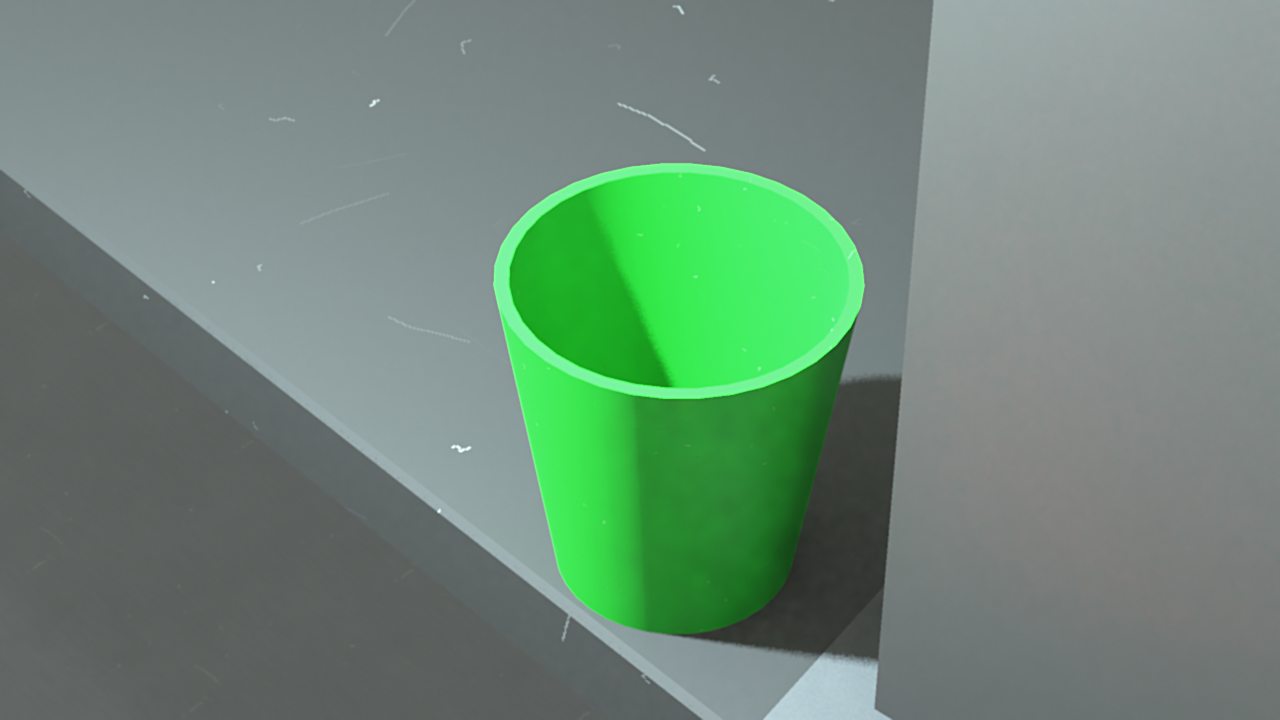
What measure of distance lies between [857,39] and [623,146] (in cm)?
8.6

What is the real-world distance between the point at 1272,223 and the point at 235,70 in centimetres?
40.9

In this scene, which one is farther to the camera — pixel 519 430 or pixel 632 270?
pixel 519 430

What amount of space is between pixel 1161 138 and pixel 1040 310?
54 millimetres

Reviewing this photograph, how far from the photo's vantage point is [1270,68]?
1.580ft

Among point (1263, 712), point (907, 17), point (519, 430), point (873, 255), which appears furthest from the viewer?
point (907, 17)

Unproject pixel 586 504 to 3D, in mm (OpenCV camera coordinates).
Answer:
(-12, 32, 641)

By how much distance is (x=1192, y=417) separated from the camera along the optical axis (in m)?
0.54

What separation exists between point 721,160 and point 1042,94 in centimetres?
28.9

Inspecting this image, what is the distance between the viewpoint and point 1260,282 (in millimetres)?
507

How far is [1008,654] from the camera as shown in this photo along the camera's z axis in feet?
1.99

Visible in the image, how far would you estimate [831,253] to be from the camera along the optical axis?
646mm

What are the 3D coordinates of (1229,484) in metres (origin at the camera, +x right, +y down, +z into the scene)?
(0.109, 0.023, 0.538)

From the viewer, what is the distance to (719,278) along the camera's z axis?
2.215 ft

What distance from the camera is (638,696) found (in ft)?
2.19

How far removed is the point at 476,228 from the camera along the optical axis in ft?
2.56

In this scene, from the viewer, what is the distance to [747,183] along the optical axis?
0.66 meters

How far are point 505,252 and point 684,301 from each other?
58 millimetres

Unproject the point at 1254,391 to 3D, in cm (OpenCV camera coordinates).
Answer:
(11.0, 0.6, 52.2)

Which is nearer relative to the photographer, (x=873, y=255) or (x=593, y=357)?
(x=593, y=357)

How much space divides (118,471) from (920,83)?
1.32 metres

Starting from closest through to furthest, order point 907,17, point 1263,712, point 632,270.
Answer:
point 1263,712
point 632,270
point 907,17
